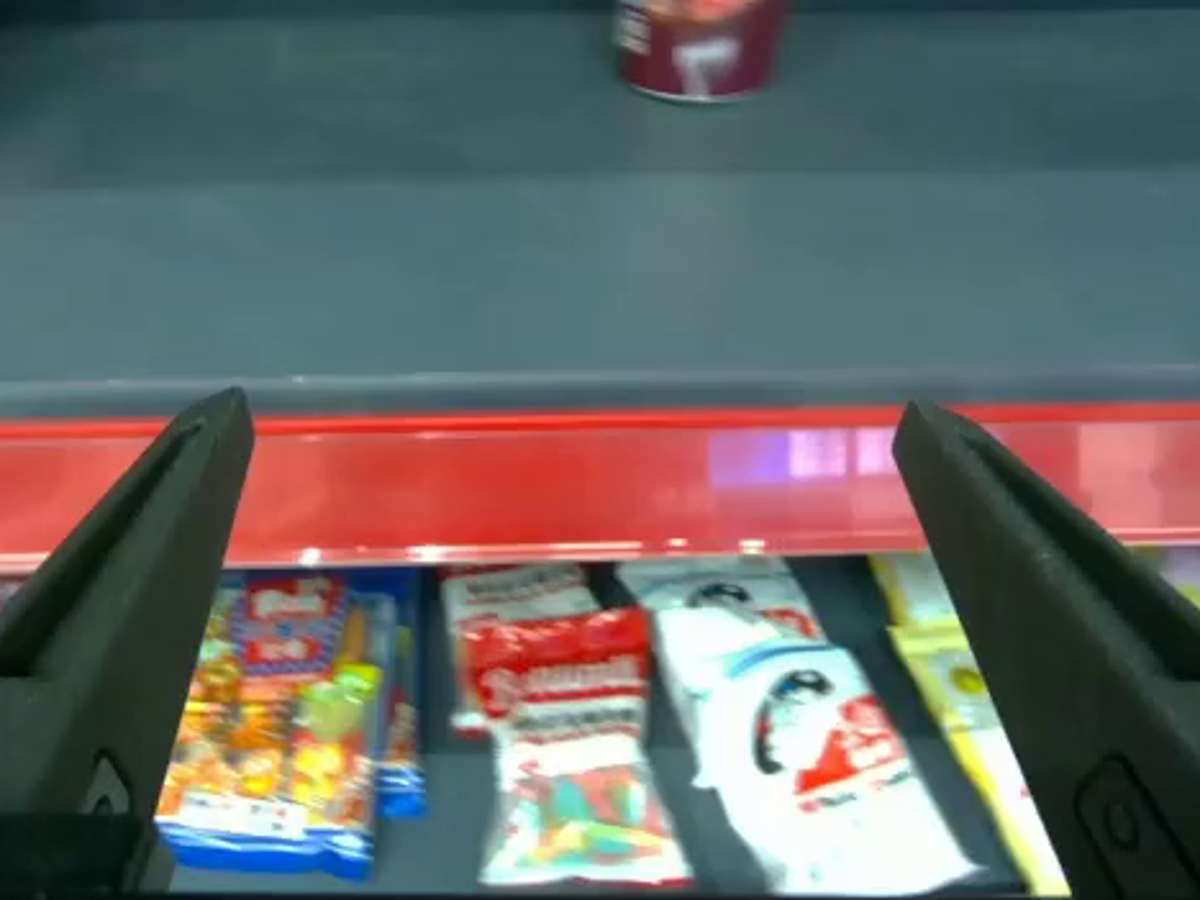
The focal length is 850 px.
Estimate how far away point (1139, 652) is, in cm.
8.3
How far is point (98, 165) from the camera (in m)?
0.29
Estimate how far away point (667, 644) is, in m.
0.51
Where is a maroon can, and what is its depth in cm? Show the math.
Location: (706, 37)
Edges: (614, 43), (778, 43)
Span in the image = 778 − 614 = 164 px
Real span ≈ 6.2 cm
Depth = focal length × real span ÷ span in the image = 850 × 6.2 ÷ 164 = 32.1 cm
